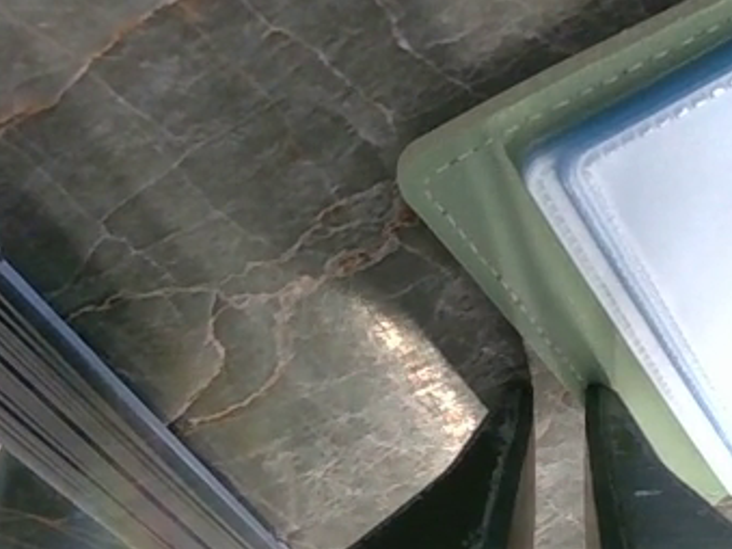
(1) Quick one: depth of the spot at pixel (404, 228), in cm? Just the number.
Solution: 12.0
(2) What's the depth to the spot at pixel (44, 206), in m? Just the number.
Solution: 0.113
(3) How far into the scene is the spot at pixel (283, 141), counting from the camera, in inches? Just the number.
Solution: 4.3
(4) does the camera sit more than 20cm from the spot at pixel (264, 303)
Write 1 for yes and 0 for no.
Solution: 0
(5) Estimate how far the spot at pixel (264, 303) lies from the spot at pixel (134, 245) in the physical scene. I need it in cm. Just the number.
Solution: 1.8
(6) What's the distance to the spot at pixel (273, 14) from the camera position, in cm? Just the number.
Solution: 9.9
